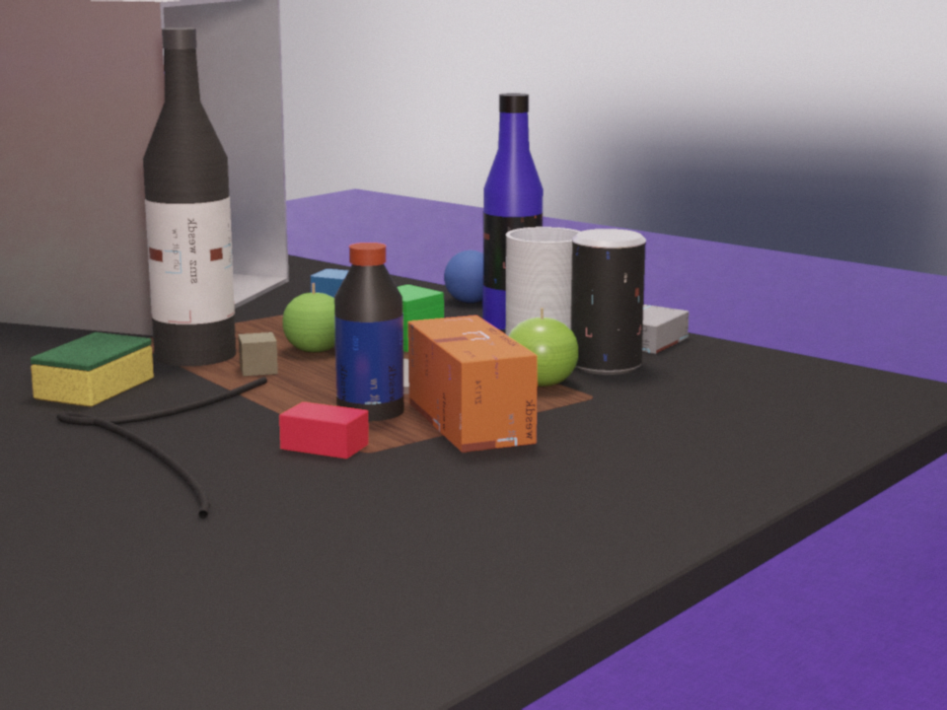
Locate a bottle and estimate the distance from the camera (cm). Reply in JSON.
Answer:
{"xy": [187, 220], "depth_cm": 134.2}

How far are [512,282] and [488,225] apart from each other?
4.77 inches

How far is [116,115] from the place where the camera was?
143.4cm

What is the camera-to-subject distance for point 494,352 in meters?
1.155

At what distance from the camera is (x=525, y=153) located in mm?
1477

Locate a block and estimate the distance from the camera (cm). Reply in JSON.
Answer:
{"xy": [257, 354], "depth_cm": 134.5}

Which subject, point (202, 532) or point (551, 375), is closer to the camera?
point (202, 532)

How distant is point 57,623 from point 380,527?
0.230 metres

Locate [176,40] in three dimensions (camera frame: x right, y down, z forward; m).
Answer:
(-0.262, -0.276, 1.322)

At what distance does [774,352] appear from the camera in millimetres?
1427

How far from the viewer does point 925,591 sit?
298.3 centimetres

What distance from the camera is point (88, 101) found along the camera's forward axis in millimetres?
1439

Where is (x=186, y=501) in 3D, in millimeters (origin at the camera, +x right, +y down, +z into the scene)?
(-200, 102, 1050)

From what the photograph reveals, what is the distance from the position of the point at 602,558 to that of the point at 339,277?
2.240ft

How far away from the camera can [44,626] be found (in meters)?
0.860

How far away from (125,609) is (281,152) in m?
0.876

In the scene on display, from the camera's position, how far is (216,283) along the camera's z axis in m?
1.369

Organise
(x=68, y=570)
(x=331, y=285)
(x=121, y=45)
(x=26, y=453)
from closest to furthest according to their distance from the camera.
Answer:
(x=68, y=570) < (x=26, y=453) < (x=121, y=45) < (x=331, y=285)
